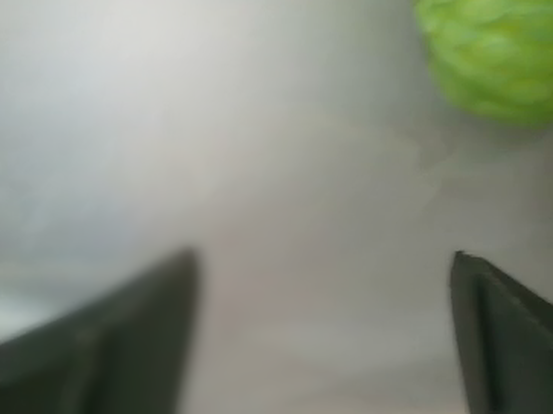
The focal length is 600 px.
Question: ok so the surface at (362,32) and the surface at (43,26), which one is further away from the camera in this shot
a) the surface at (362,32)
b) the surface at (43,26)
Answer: b

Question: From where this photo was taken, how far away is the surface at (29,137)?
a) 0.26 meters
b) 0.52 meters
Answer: a

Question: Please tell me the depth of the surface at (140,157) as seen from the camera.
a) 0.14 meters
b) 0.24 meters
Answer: b

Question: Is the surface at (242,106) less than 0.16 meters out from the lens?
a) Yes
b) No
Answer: b

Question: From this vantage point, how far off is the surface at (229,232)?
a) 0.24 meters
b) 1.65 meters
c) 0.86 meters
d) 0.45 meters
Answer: a

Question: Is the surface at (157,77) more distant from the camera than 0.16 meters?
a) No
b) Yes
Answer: b

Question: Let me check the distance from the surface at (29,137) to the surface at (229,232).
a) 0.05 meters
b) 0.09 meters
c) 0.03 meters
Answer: b

